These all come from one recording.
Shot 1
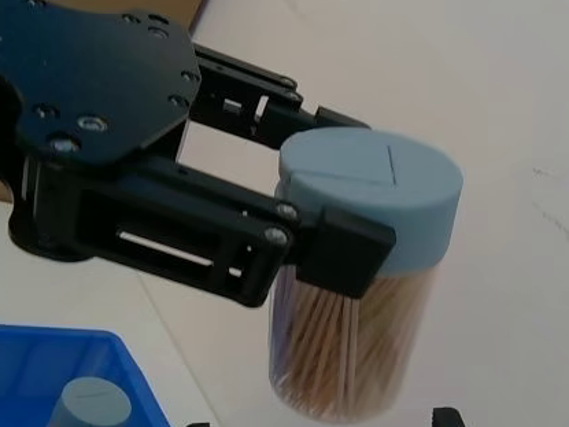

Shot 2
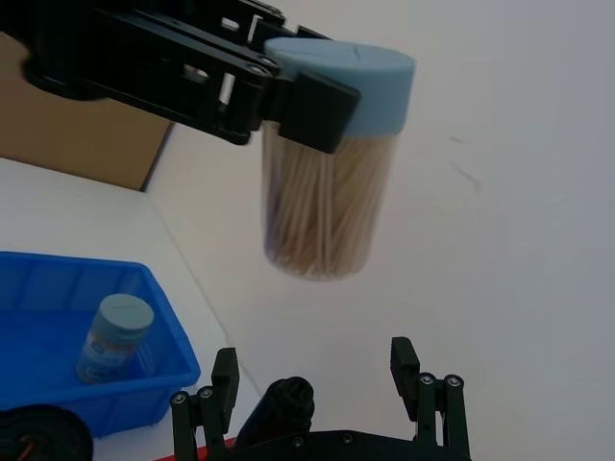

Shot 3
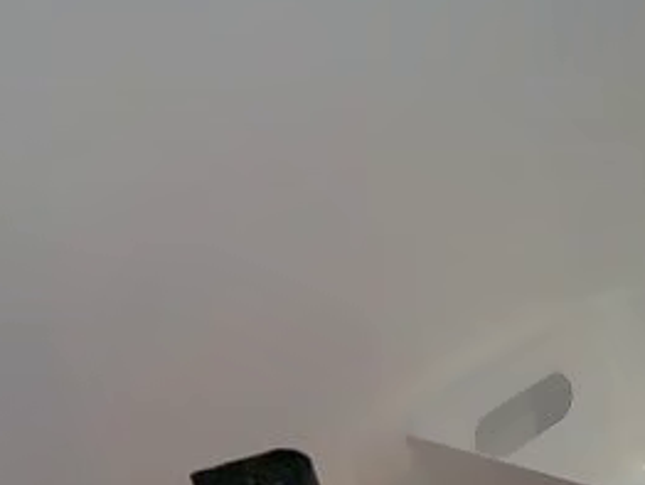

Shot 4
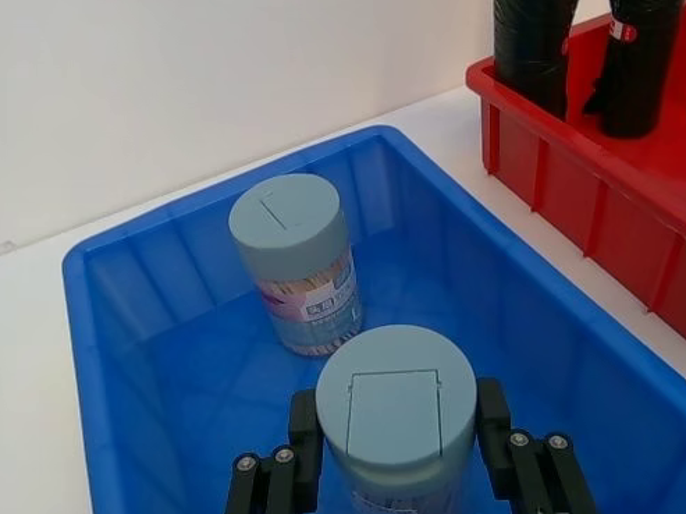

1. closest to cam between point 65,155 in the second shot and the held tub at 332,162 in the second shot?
held tub at 332,162 in the second shot
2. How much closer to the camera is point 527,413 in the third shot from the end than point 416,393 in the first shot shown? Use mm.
117
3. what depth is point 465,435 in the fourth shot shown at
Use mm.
172
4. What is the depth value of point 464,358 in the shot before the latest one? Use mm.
589
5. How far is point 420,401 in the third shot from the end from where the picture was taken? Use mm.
112
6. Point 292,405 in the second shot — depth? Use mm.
261
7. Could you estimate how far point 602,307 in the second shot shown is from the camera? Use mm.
263
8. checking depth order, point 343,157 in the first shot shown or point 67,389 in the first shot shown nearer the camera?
point 343,157 in the first shot shown
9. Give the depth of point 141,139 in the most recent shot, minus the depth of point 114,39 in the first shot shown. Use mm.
221
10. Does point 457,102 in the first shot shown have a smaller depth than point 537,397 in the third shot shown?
Yes
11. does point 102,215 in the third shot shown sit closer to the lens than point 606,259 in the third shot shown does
Yes
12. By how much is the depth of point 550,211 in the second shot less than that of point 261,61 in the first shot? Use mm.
357
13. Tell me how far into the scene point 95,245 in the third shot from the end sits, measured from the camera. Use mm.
572
